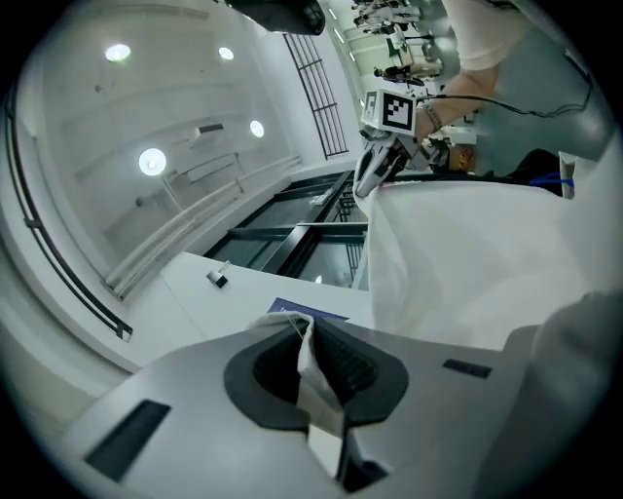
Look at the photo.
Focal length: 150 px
The distance from the camera to the spot at pixel [347, 236] is 1.64 m.
In this image, the depth of the spot at pixel [219, 196] is roughly 2.87 m.
Subtracting the depth of the spot at pixel [334, 276] from that of the spot at pixel [321, 123] gives 2.75 m.
From the spot at pixel [355, 318] to the spot at pixel [219, 196] it is 3.50 m.
